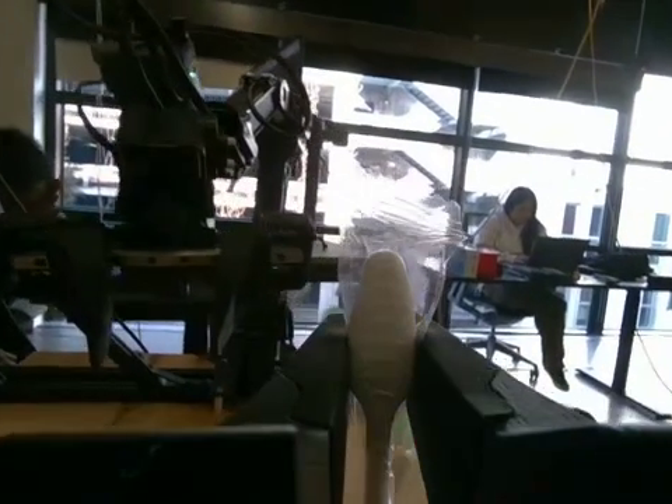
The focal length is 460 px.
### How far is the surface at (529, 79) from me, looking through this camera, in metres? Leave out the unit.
3.63

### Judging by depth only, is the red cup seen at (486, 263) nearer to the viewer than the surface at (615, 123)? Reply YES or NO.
YES

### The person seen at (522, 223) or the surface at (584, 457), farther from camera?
person seen at (522, 223)

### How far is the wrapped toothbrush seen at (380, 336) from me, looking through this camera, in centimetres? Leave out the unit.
9

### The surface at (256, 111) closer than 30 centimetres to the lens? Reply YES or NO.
NO

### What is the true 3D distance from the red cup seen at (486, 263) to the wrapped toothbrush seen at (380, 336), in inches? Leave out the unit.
89

